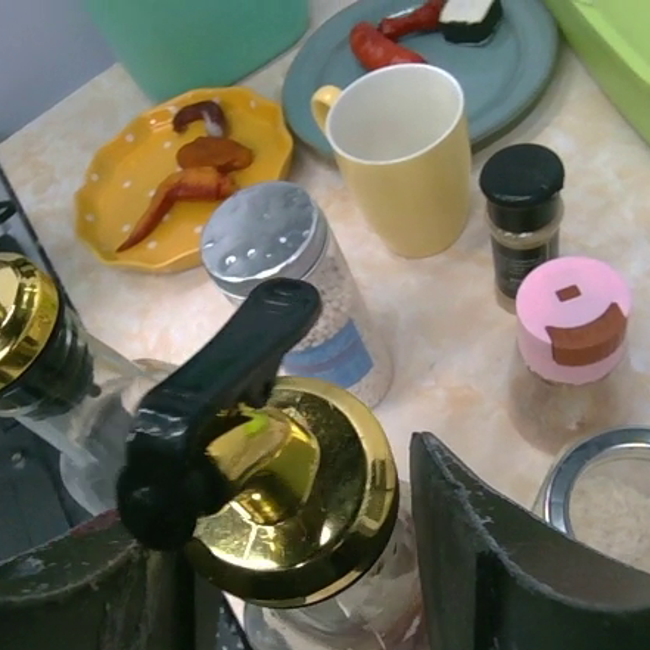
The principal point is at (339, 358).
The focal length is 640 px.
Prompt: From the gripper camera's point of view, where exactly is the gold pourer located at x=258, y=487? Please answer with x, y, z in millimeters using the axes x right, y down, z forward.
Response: [-12, 20, 97]

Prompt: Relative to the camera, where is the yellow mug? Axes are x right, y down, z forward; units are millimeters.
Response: [34, -149, 405]

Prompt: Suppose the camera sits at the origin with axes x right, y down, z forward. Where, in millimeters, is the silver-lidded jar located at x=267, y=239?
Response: [-31, -51, 277]

